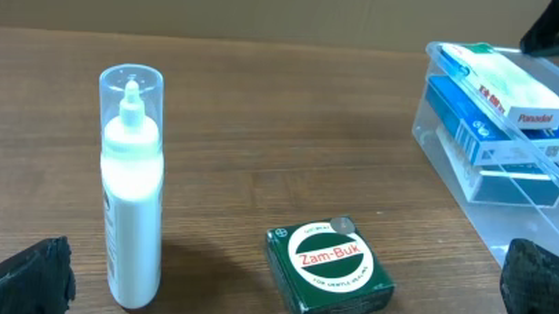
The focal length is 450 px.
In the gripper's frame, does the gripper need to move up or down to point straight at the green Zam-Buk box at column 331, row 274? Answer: Down
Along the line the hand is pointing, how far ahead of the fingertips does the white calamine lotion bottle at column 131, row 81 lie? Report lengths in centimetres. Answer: Around 11.9 cm
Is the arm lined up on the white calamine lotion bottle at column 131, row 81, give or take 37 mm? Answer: No
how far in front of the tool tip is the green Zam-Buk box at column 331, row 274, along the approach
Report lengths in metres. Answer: Around 0.129 m
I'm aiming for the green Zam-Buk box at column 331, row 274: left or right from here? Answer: Right
